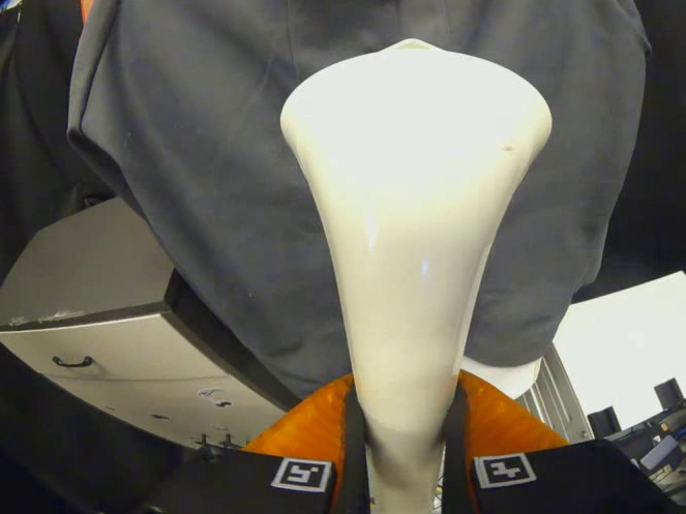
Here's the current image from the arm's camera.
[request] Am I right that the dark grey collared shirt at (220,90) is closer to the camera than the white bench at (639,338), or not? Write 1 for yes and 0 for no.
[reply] 1
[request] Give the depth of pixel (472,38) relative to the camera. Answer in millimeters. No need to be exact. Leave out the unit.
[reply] 169
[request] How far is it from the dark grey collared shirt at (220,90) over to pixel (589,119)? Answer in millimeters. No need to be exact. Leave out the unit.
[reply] 276
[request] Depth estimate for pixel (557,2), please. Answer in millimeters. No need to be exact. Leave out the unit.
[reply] 135
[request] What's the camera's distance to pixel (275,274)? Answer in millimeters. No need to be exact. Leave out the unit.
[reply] 285
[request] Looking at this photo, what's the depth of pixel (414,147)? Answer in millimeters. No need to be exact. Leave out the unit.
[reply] 92
